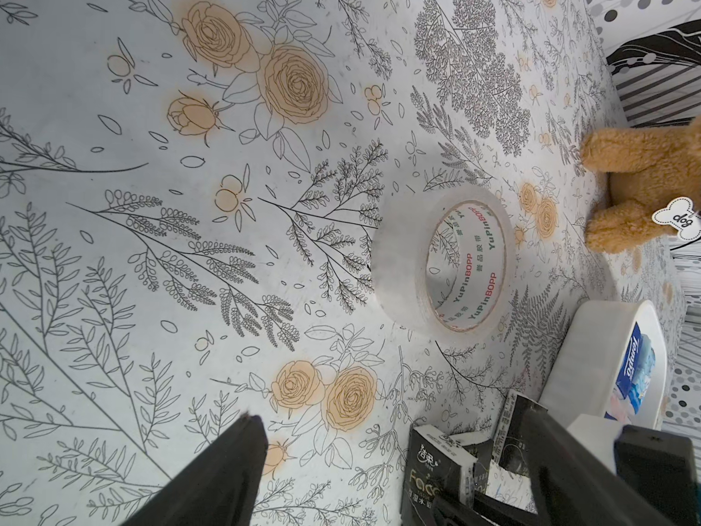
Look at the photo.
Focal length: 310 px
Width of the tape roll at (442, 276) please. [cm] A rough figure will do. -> 10 centimetres
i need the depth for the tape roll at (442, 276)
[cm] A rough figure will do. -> 25 centimetres
